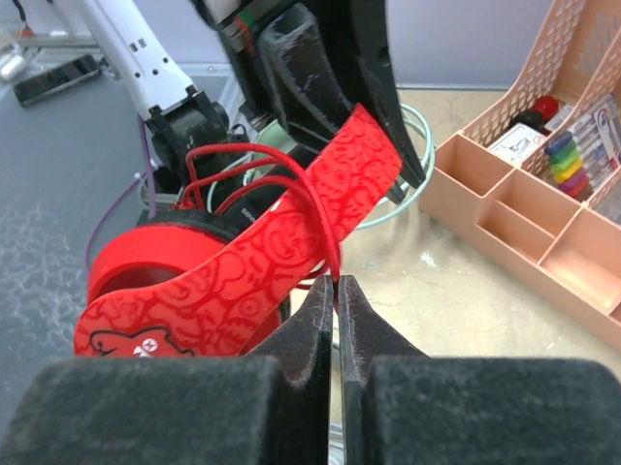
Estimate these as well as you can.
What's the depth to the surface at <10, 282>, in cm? Roughly 55.8 centimetres from the viewpoint.
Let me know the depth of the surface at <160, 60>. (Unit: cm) Depth: 46.7 centimetres.
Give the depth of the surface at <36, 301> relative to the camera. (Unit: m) About 0.536 metres.
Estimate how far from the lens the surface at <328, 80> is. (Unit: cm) The depth is 18.9 centimetres.
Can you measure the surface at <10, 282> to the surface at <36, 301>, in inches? Somewhere around 2.2 inches.
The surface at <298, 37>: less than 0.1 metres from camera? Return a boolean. false
